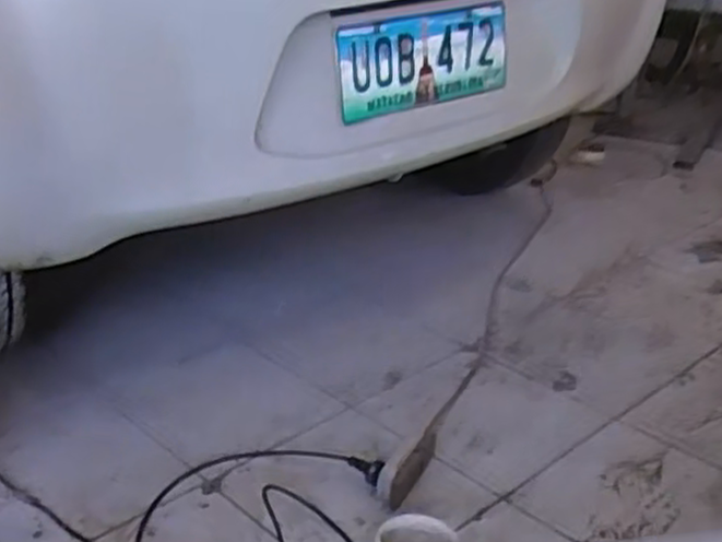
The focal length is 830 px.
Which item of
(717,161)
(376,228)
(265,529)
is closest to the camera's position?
(265,529)

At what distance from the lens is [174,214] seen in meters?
1.177

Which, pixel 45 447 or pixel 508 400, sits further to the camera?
pixel 508 400

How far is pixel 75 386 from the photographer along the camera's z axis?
4.138 feet

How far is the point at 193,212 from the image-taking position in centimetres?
120.3

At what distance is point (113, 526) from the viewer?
1.036 m

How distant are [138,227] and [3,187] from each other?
18.9 cm

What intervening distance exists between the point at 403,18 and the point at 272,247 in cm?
52.3

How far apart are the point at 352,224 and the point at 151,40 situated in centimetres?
79.7

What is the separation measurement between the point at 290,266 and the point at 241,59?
556 mm

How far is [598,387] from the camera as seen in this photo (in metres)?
1.444

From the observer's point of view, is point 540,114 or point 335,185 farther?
point 540,114

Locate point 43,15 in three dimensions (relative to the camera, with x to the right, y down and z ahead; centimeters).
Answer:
(-38.4, -30.3, 100.5)

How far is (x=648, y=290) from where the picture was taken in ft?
5.903

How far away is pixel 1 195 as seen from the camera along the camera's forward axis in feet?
3.624

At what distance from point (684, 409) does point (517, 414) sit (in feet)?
0.890

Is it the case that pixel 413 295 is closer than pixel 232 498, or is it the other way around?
pixel 232 498

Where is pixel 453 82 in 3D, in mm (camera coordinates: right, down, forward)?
(142, -299, 1449)

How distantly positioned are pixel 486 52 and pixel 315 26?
38.1 cm

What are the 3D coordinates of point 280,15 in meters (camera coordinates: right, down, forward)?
(-0.112, -0.328, 1.142)

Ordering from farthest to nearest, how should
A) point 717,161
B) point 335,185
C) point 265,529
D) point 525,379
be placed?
point 717,161
point 525,379
point 335,185
point 265,529

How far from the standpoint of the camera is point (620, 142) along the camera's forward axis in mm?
2555

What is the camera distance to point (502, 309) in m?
1.656
